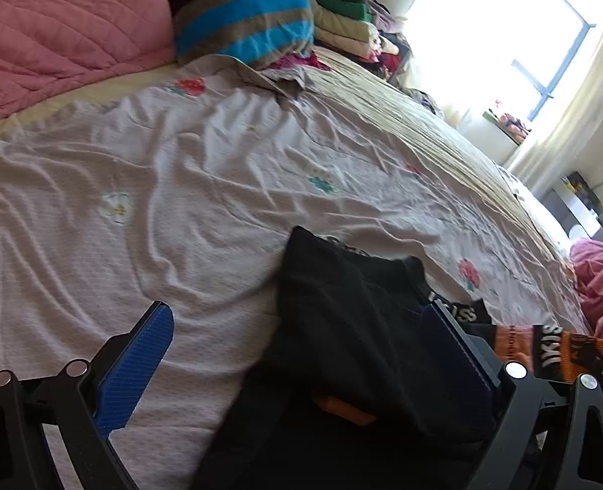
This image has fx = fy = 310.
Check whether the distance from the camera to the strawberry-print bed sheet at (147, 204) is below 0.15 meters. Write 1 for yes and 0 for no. 0
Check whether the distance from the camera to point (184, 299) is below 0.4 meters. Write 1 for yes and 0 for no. 1
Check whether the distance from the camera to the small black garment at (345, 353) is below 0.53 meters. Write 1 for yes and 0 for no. 1
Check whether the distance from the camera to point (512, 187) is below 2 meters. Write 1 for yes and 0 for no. 1
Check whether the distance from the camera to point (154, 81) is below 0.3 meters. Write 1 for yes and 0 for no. 0
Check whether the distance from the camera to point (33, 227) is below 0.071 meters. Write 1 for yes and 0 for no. 0
